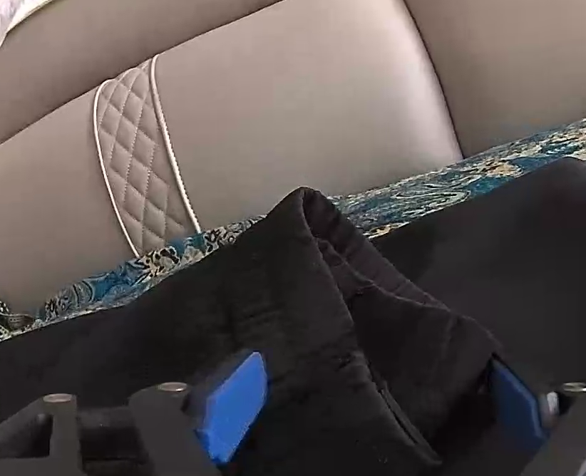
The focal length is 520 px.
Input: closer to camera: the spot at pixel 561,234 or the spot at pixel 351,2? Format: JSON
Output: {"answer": "spot at pixel 561,234"}
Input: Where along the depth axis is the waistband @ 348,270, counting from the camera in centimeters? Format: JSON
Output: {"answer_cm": 18.2}
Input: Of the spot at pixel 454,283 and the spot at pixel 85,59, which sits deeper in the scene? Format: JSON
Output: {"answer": "spot at pixel 85,59"}
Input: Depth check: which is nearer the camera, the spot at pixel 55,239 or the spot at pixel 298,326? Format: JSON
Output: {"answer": "spot at pixel 298,326"}
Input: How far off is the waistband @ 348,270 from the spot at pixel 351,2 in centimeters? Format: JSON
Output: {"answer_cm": 46.5}
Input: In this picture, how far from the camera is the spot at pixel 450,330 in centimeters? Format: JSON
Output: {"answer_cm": 14.3}
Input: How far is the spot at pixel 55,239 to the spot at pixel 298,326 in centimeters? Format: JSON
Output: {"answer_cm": 53.5}
